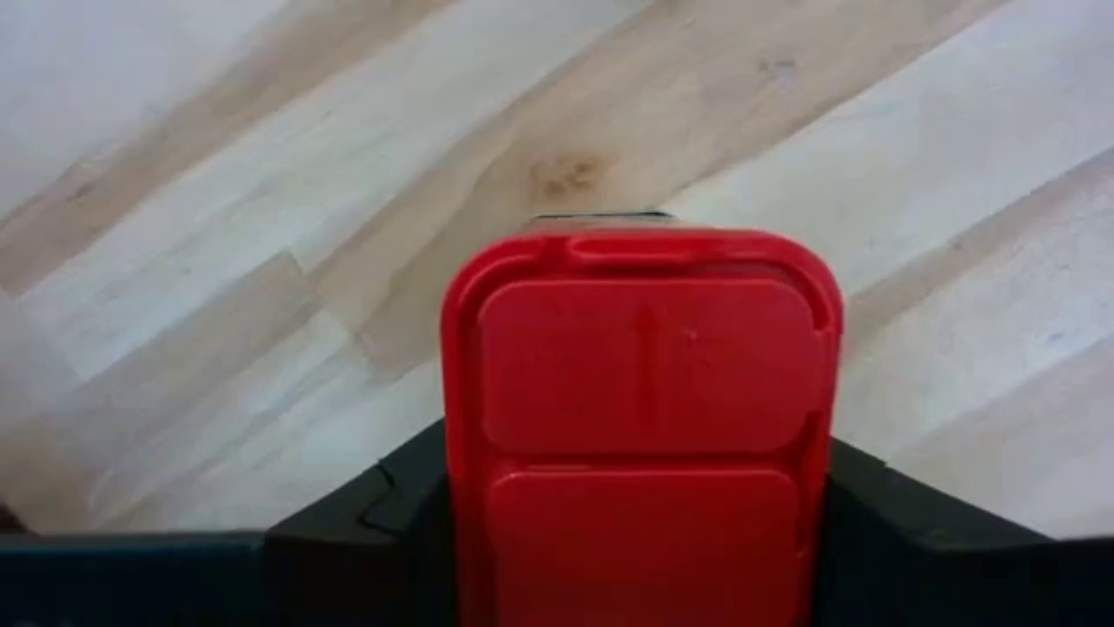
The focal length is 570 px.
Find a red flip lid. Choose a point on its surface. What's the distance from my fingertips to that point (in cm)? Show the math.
Where the fingertips would meet: at (614, 418), depth ≈ 11.0 cm
Red flip lid: at (644, 349), depth ≈ 6.6 cm
Forward = object depth - fingertip depth = 6.6 - 11.0 = -4.4 cm
Right of the fingertips ≈ -0.1 cm
Down from the fingertips ≈ -1.6 cm
Straight-line distance = √(forward² + right² + down²) = √((-4.4)² + (-0.1)² + (-1.6)²) = 4.7 cm
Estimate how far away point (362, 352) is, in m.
0.158
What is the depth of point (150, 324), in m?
0.153
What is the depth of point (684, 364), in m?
0.066
